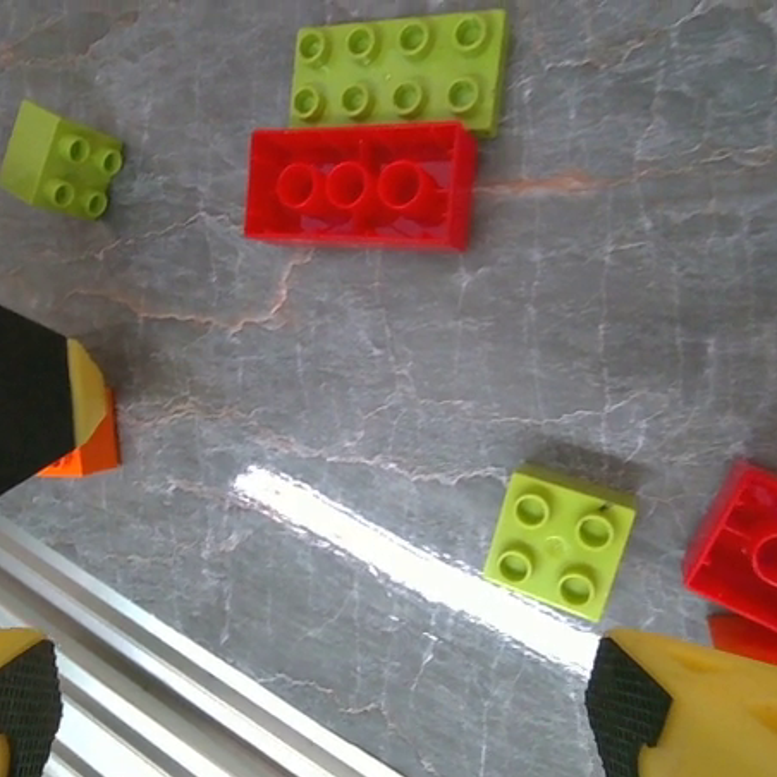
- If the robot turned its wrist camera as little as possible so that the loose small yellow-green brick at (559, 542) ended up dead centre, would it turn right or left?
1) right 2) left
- 1)
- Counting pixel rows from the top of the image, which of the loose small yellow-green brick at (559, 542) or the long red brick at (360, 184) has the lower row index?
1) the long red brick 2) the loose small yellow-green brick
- 1)
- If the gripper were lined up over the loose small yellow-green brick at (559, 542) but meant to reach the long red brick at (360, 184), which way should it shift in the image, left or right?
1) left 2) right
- 1)
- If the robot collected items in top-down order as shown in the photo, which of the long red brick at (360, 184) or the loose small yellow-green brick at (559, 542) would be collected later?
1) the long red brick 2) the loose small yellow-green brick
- 2)
